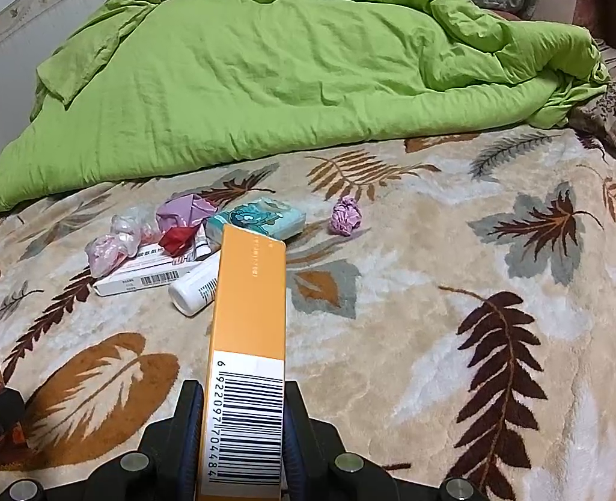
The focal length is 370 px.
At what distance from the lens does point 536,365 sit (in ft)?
0.596

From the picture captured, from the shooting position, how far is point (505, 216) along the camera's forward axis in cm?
31.6

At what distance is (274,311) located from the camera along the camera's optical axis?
11.9 cm

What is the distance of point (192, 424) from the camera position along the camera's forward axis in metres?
0.088

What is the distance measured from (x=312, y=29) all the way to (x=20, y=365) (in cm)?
65.0

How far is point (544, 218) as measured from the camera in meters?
0.305

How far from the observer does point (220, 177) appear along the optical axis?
0.502 meters

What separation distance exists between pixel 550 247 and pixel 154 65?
63.0 cm

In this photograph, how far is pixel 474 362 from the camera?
19.4 cm

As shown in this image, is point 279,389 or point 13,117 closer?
point 279,389

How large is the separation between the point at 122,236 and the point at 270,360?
0.268 m

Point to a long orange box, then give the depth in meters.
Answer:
(246, 356), 0.107 meters

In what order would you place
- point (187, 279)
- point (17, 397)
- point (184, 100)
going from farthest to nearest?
point (184, 100)
point (187, 279)
point (17, 397)

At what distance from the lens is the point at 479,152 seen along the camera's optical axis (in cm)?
44.8

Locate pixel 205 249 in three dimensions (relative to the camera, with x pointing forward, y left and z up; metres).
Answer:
(0.311, 0.088, 0.002)

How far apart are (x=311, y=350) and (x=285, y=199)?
20.9cm

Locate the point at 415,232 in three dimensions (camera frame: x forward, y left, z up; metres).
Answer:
(0.308, -0.093, 0.017)

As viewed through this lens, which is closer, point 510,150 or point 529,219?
point 529,219
